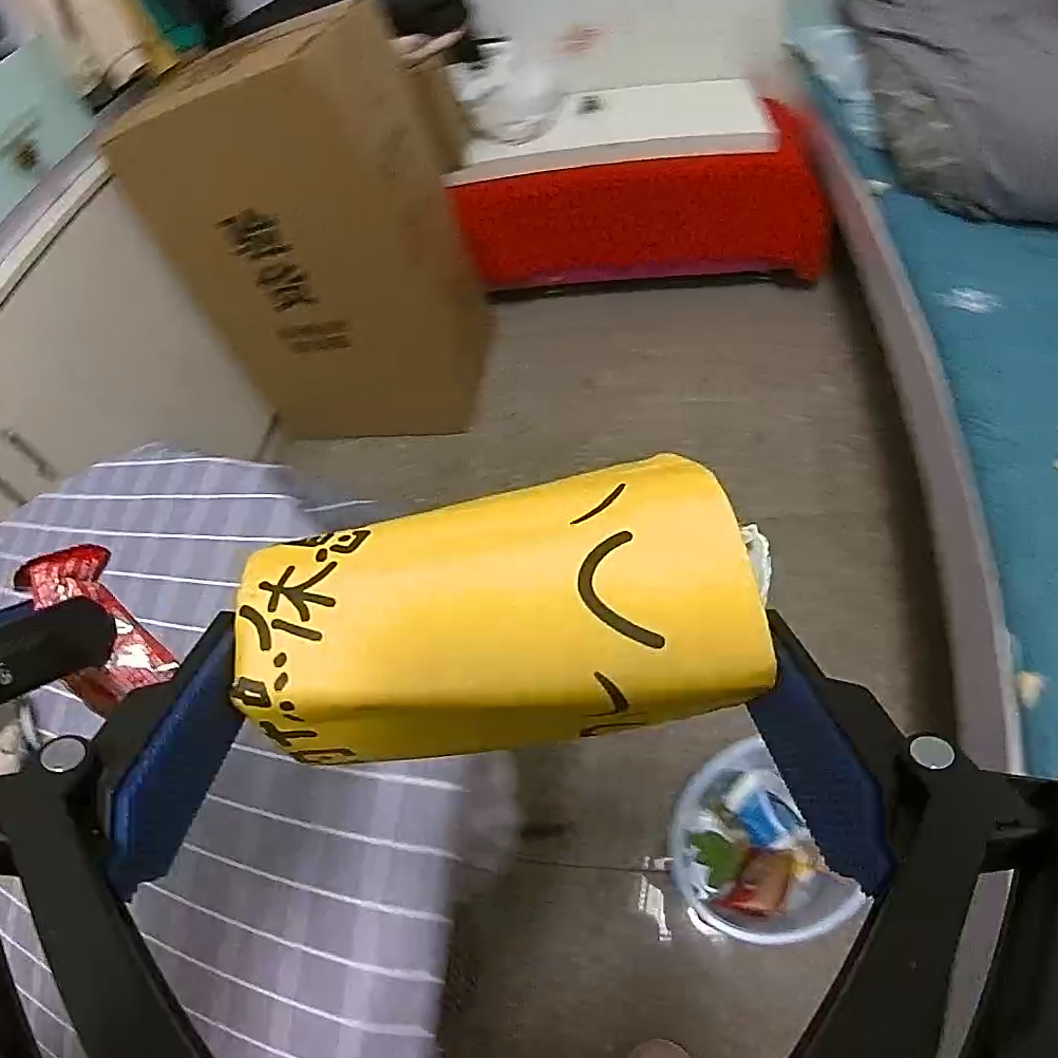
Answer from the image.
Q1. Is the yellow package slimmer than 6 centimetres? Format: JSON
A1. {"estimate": true}

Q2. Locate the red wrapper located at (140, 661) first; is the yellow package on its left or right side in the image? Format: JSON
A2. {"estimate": "right"}

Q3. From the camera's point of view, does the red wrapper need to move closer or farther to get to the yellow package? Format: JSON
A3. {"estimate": "closer"}

